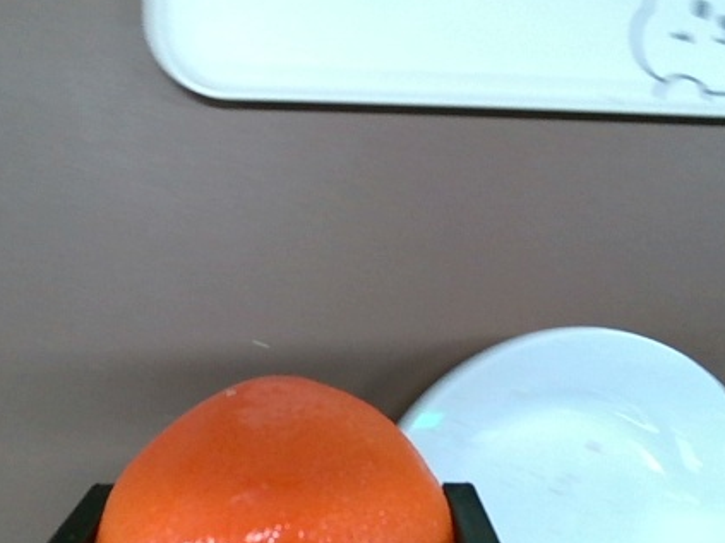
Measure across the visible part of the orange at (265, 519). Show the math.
True size ≈ 7.2 cm
Edges: (101, 519), (449, 519)
Size in the image = 449 - 101 = 348 px
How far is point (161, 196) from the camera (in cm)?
30.9
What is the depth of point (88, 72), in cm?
30.2
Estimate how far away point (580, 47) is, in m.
0.341
